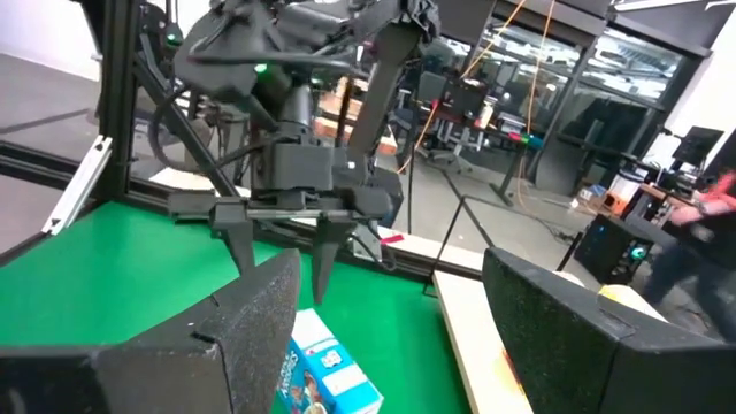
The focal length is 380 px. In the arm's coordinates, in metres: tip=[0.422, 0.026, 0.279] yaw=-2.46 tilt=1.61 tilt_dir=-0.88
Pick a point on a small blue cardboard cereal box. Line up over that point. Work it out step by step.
Small blue cardboard cereal box: pixel (326, 386)
Spot straight below the gripper: below the image
Gap right in the image ≈ 0.015 m
Gap up in the image ≈ 0.149 m
Image right, in the arm's axes = (cos(yaw), sin(yaw)) = (cos(-2.46), sin(-2.46)) = (-0.777, -0.630)
Image up, in the arm's axes = (-sin(yaw), cos(yaw)) = (0.630, -0.777)
Move = gap right × image right + gap up × image up = 0.015 × (-0.777, -0.630) + 0.149 × (0.630, -0.777) = (0.082, -0.125) m
New position = tip + move = (0.422, 0.026) + (0.082, -0.125) = (0.504, -0.099) m
Distance to move = √(0.082² + (-0.125)²) = 0.149 m
Lined up before the move (within 0.02 m)? 0.149 ≥ 0.02, so no
